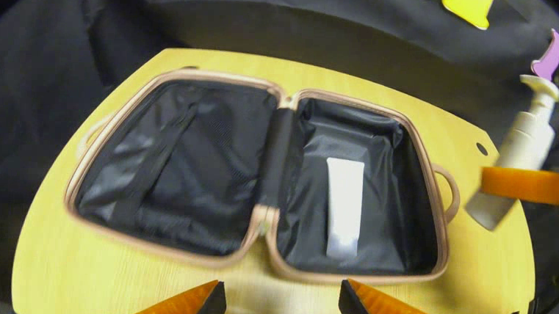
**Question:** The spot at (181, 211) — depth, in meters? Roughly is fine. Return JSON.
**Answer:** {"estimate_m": 0.20}

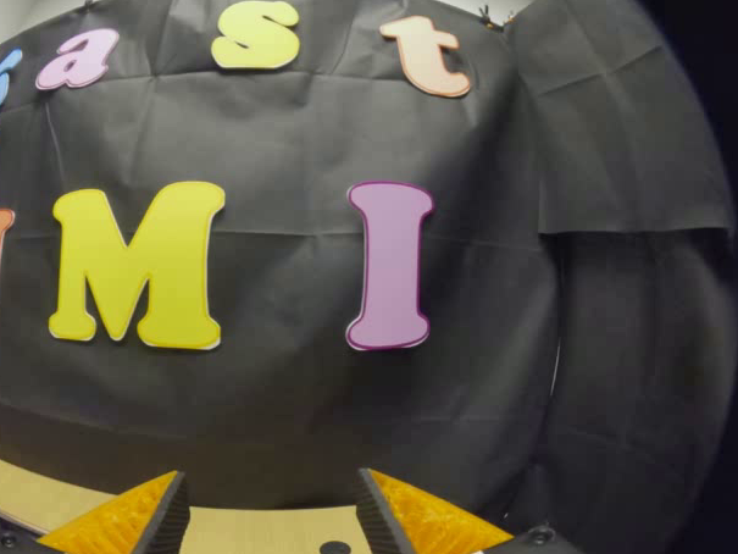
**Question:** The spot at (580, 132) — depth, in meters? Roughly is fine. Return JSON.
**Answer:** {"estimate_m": 0.79}

